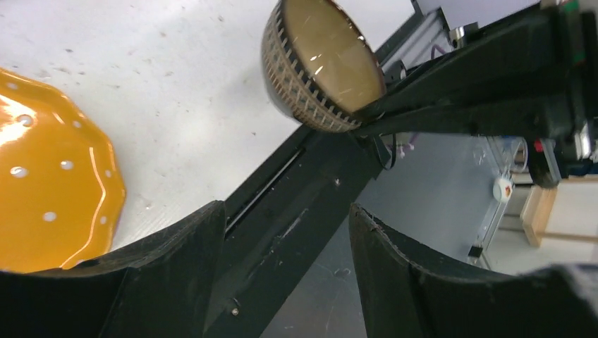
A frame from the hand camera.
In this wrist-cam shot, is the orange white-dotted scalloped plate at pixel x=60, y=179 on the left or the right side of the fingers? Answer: Going by the photo, left.
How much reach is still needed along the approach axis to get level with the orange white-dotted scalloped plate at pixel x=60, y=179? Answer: 0.071 meters or so.
